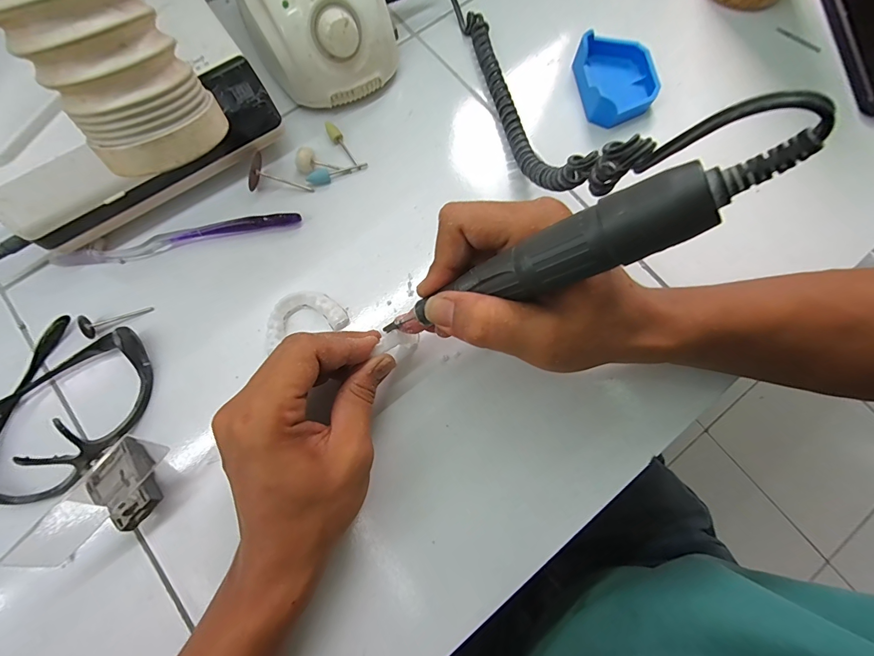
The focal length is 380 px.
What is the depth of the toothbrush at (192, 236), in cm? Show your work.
Edge pixels: (58, 264), (301, 215)
Actual span across the view ≈ 19.2 cm
Apparent span = √((301 − 58)² + (264 − 215)²) = 248 px
Depth = focal length × actual span ÷ apparent span = 380 × 19.2 ÷ 248 = 29.4 cm
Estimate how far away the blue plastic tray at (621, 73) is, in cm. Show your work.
Edge pixels: (607, 37), (607, 128)
Actual span across the view ≈ 7.9 cm
Apparent span = 128 − 37 = 91 px
Depth = focal length × actual span ÷ apparent span = 380 × 7.9 ÷ 91 = 33.0 cm
